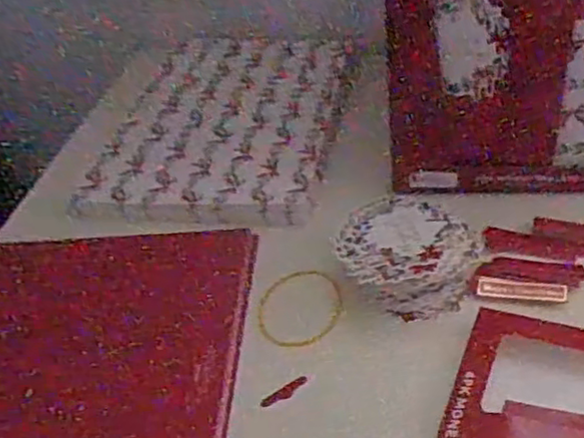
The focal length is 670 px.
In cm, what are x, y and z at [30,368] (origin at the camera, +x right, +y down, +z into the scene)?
(-11.2, 6.8, 32.9)

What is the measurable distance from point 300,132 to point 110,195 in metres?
0.15

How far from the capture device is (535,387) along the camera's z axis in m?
0.35

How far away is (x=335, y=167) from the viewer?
21.39 inches

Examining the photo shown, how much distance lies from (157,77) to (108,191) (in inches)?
6.43

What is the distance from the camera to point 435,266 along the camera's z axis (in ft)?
1.32

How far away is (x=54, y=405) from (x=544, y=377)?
24.4 centimetres

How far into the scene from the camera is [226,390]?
0.39m

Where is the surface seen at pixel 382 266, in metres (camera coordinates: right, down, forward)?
(0.056, 0.029, 0.410)

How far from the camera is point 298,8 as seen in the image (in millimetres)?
709

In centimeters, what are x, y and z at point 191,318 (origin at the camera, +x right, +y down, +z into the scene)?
(-5.6, 6.0, 42.0)

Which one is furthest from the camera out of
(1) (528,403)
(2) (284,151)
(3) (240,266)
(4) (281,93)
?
(4) (281,93)

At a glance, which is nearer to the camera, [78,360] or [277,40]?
[78,360]

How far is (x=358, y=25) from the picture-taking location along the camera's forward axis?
2.238ft

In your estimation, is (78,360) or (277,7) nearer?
(78,360)

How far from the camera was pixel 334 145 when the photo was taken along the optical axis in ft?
1.85

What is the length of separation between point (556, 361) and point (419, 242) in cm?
11.5

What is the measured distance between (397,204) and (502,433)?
0.573 feet

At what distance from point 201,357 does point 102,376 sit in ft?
0.20

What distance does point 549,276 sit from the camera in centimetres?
42.5

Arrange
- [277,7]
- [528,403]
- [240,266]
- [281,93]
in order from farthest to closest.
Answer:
[277,7] → [281,93] → [240,266] → [528,403]

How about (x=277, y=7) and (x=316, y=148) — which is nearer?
(x=316, y=148)

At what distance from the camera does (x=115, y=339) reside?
38.0 cm
